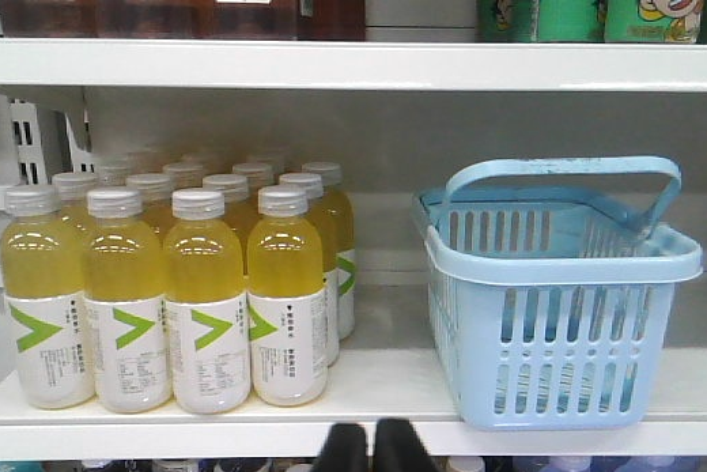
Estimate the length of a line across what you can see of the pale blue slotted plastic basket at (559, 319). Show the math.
Real span ≈ 21.2 cm
Opposite edges: (556, 159), (562, 427)
Span in the image = √((562 − 556)² + (427 − 159)²) = 268 px
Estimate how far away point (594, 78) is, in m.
0.462
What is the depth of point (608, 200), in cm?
66.2
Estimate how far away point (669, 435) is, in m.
0.572
